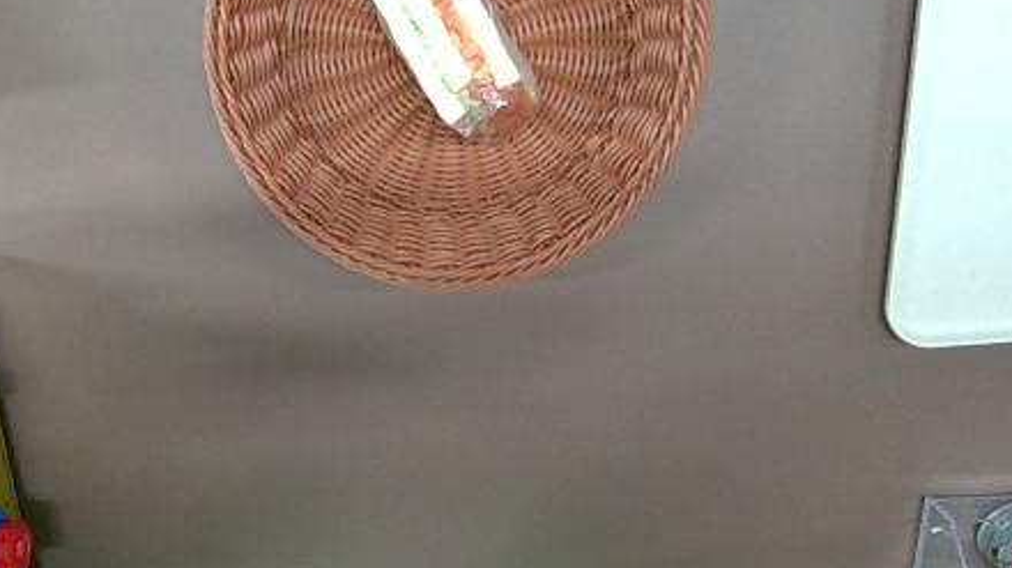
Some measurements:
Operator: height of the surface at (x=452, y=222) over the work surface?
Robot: 2.0 centimetres.
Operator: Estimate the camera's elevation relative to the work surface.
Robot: 59.3 centimetres.
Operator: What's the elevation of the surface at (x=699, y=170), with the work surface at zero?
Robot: 0.0 centimetres.
